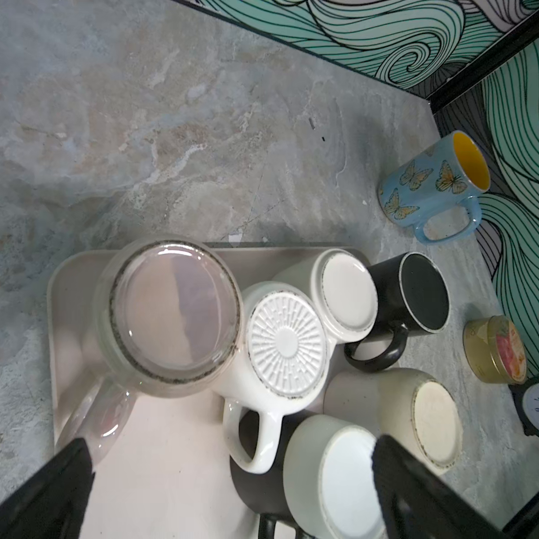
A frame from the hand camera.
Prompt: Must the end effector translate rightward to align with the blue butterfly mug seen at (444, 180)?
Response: Yes

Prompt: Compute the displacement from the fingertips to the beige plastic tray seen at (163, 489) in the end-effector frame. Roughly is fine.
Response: Left: 5 cm, then down: 16 cm, then forward: 8 cm

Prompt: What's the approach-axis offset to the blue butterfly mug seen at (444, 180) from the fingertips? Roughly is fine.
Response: 34 cm

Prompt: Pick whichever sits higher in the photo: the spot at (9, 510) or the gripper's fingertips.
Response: The gripper's fingertips

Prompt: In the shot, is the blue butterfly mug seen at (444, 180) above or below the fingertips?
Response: Above

